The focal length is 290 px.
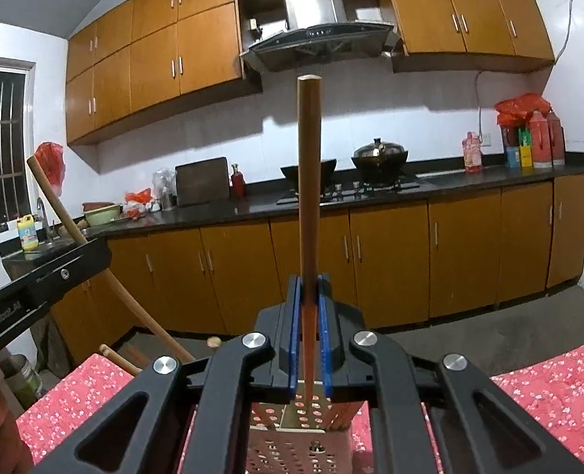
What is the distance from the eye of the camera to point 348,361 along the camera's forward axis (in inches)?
2.88

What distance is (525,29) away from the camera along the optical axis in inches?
38.30

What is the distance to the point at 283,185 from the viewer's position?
1870 millimetres

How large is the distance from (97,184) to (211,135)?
1242 millimetres

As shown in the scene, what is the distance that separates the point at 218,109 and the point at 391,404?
2.07m

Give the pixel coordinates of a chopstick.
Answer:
(309, 169)

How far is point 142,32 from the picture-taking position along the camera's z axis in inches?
54.89

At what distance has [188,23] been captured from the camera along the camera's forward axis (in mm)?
1337

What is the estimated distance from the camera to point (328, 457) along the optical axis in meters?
0.22

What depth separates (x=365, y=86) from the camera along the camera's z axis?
1625 mm

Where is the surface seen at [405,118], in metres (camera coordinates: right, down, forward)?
(0.721, -0.752, 1.634)

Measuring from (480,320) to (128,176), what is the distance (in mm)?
2702

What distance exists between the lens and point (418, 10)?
3.663 feet

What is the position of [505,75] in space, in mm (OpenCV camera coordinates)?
(1512, -1119, 1387)

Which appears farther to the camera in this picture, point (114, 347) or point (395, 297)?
point (114, 347)

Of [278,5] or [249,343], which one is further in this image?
[278,5]

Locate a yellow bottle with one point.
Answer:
(28, 234)

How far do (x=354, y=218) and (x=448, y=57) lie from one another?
43.95 inches
